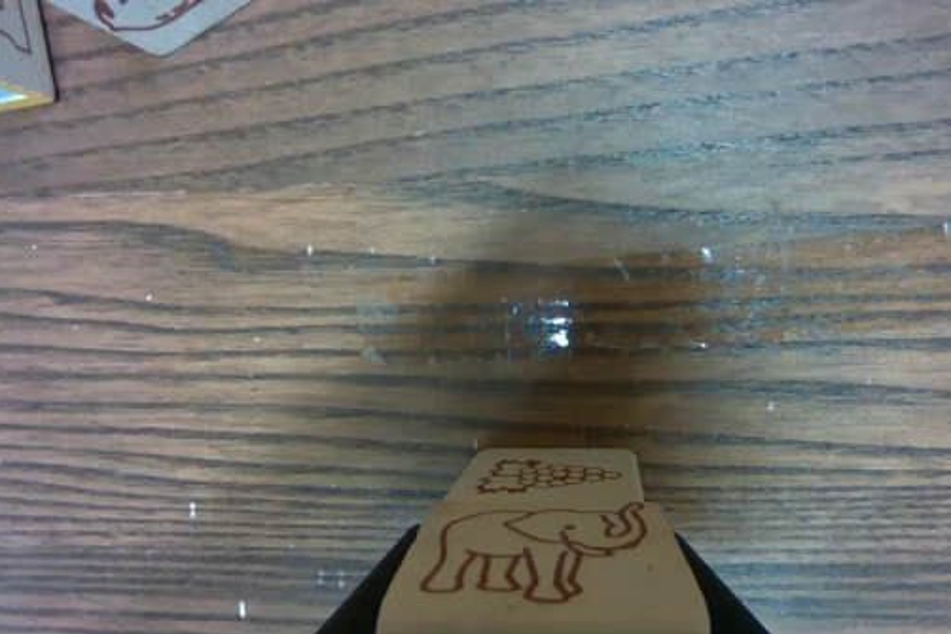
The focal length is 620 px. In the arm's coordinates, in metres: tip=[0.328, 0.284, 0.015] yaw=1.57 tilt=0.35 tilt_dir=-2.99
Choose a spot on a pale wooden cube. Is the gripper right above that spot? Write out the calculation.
Pale wooden cube: pixel (540, 593)
Going straight down, the gripper lands at: (568, 510)
Gap right in the picture ≈ 0.000 m
Gap up in the picture ≈ 0.011 m, ignoring height (the point only appears below the landing spot because of the viewpoint)
Picture right, in the arm's axes = (cos(yaw), sin(yaw)) = (cos(1.57), sin(1.57)) = (0.001, 1.000)
Picture up, in the arm's axes = (-sin(yaw), cos(yaw)) = (-1.000, 0.001)
Move = gap right · picture right + gap up · picture up = 0.000 · (0.001, 1.000) + 0.011 · (-1.000, 0.001) = (-0.011, 0.000) m
New position = tip + move = (0.328, 0.284) + (-0.011, 0.000) = (0.317, 0.284) m
Length of the move = √((-0.011)² + 0.000²) = 0.011 m
Lined up (within 0.02 m)? 0.011 < 0.02, so yes
